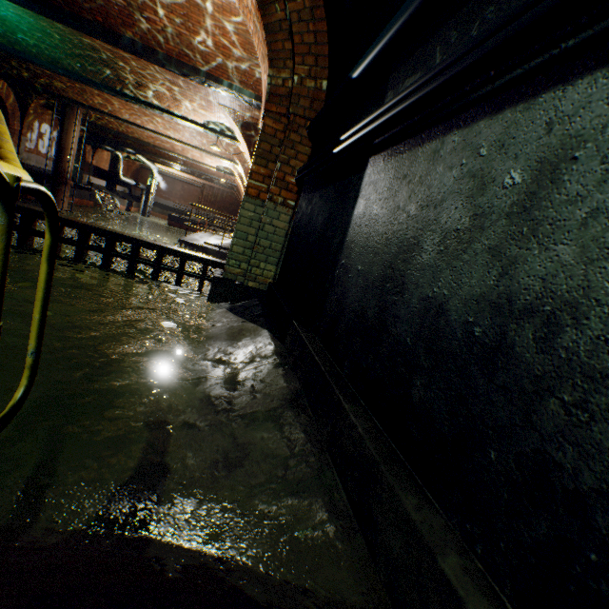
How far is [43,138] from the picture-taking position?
21125 millimetres

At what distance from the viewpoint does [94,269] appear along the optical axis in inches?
156

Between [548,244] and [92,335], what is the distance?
3153 millimetres

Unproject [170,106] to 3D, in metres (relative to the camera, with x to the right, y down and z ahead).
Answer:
(-5.04, -7.48, 11.48)

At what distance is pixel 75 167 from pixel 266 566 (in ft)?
121

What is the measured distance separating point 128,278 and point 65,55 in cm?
1164

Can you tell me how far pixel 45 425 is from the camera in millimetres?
1434

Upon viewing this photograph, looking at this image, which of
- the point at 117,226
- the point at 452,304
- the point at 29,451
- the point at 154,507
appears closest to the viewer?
the point at 452,304

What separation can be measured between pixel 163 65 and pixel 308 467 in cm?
994

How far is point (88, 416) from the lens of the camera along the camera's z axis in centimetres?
156

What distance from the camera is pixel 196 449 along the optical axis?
1418mm

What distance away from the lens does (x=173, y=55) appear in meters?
7.35

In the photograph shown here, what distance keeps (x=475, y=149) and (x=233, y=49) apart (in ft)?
25.9

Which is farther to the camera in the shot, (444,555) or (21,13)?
(21,13)

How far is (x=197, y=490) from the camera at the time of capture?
118 cm

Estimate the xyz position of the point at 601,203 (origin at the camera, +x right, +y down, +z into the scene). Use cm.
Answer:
(64, -22, 65)

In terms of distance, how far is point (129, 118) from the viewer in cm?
1545

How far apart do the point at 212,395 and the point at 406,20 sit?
233 cm

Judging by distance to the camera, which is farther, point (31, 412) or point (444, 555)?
point (31, 412)

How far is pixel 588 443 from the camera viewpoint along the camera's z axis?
0.58m

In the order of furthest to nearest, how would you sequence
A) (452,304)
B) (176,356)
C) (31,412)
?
(176,356) → (31,412) → (452,304)

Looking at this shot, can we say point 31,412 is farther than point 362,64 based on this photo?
No

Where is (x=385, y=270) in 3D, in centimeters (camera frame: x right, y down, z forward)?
(39, -16, 145)
